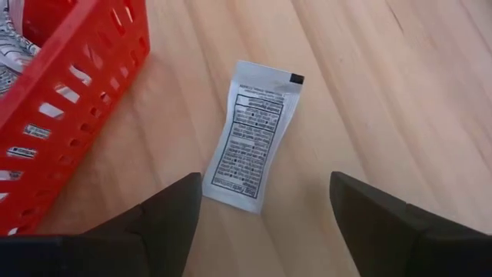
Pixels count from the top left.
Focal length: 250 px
Want the red basket @ column 62, row 91 closer to the image centre? Push it from which side, left or right?
a) left b) right

a

In a list sorted by increasing x-coordinate, would an object exactly at the image centre come after or before the red basket @ column 62, row 91?
a) after b) before

a

